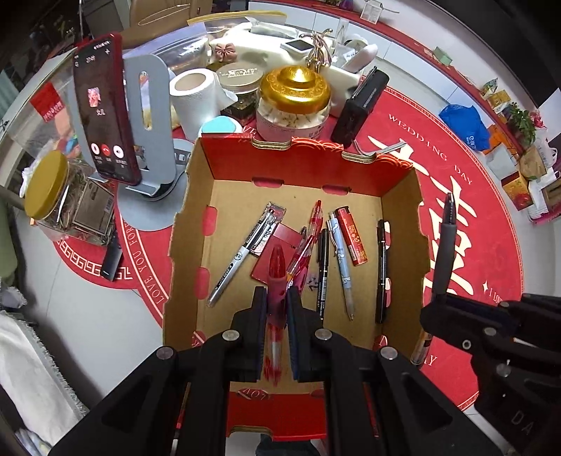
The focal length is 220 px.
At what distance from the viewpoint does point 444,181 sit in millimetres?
310

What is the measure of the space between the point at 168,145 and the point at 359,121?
229 millimetres

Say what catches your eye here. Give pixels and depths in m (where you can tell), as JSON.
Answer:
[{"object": "black radio", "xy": [361, 108], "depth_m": 0.218}, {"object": "red pen", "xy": [275, 276], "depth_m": 0.112}, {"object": "paper roll", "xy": [195, 94], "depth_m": 0.196}, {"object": "cardboard box", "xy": [403, 218], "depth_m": 0.229}, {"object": "yellow-lidded jar", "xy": [47, 189]}, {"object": "grey stand", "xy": [159, 122], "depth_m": 0.136}]

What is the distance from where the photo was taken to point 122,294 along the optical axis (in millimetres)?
306

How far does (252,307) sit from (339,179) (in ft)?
0.679

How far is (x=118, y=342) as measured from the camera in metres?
0.282

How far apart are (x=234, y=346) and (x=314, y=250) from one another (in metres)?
0.195

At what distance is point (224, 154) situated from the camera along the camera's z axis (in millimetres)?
214

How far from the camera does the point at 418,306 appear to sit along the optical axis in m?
0.184

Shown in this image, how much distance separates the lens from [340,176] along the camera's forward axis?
0.244 meters

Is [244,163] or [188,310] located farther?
[244,163]

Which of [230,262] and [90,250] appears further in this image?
[90,250]

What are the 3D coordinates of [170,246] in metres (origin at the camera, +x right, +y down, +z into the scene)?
(-0.086, 0.006, 0.163)

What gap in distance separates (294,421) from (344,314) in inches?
5.48

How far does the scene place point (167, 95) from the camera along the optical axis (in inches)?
4.60

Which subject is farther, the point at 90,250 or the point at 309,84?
the point at 90,250

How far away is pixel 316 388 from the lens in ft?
0.725

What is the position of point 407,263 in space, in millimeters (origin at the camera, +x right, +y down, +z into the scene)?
(152, 28, 213)
